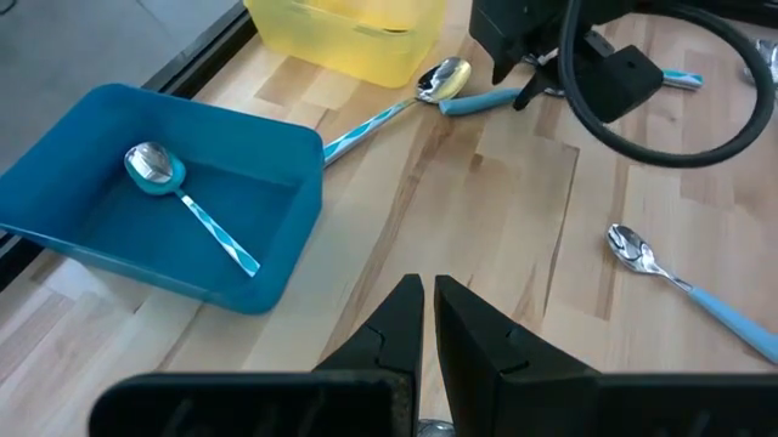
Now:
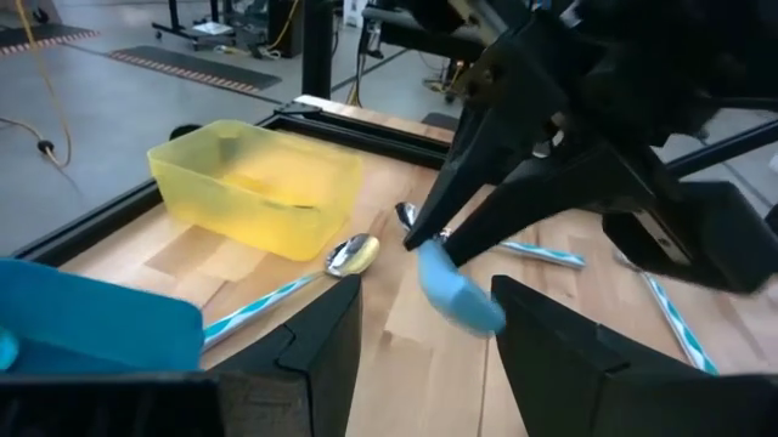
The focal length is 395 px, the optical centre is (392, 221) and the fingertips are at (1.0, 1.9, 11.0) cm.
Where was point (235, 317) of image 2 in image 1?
[342, 141]
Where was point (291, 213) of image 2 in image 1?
[380, 38]
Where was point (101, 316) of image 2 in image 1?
[239, 141]
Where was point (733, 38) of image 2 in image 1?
out of view
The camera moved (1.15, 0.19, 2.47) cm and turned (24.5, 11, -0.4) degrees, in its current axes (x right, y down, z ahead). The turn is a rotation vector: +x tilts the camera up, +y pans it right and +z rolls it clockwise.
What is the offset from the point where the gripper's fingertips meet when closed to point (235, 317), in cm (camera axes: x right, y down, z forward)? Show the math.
Same point in image 1: (342, 141)
Lens distortion: small, but the point shifts too little to triangulate reliably
Depth by eye ~ 29.7 cm
Right of the camera = (x - centre x) * depth / focal length = (235 - 392) * 29.7 / 395 = -11.8 cm
Down from the camera = (y - centre y) * depth / focal length = (317 - 221) * 29.7 / 395 = 7.2 cm
From the fingertips = (right, down, depth) - fingertips = (-11.8, 7.2, 29.7) - (1.0, 1.9, 11.0) = (-12.8, 5.3, 18.7) cm
Between the fingers? no
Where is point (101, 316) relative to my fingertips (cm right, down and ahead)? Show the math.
Same point in image 1: (239, 141)
Lens distortion: too large to triangulate
Depth by eye ~ 24.7 cm
Right of the camera ~ -18.4 cm
Down from the camera ~ 6.0 cm
From the fingertips = (right, down, depth) - fingertips = (-18.4, 6.0, 24.7) - (1.0, 1.9, 11.0) = (-19.4, 4.1, 13.7) cm
Between the fingers? no
